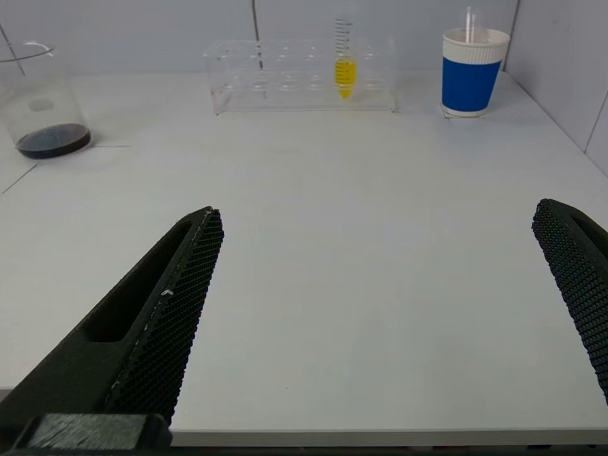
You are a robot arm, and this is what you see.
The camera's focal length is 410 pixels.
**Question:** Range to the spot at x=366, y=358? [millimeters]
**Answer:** The camera sees the spot at x=366, y=358 at a depth of 242 mm.

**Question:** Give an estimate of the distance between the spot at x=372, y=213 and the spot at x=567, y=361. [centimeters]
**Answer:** The estimated distance from the spot at x=567, y=361 to the spot at x=372, y=213 is 18.6 cm.

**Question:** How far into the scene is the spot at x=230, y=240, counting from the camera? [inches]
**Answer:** The spot at x=230, y=240 is at a depth of 13.5 in.

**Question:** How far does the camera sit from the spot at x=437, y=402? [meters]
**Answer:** Along the camera's viewing axis, the spot at x=437, y=402 is 0.216 m out.

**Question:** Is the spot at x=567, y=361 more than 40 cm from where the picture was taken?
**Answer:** No.

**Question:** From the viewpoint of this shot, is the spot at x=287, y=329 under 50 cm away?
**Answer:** Yes.

